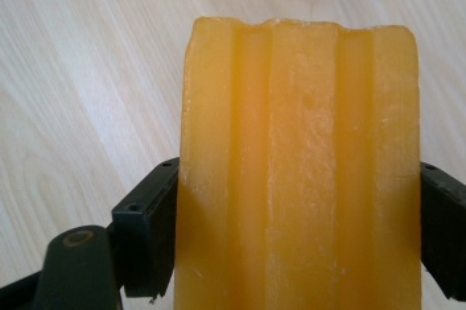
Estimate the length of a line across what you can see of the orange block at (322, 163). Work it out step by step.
Physical span: about 6.3 cm
Edge pixels: (180, 163), (419, 163)
Span in pixels = 419 - 180 = 239 px
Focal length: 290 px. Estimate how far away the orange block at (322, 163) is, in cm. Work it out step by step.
Distance from the camera = focal length * physical span / span in pixels = 290 * 6.3 / 239 = 7.6 cm
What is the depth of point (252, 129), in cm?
7.6
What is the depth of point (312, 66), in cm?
7.6
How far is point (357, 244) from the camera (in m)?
0.074
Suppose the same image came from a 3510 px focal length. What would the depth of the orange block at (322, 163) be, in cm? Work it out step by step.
Distance from the camera = focal length * physical span / span in pixels = 3510 * 6.3 / 239 = 92.5 cm
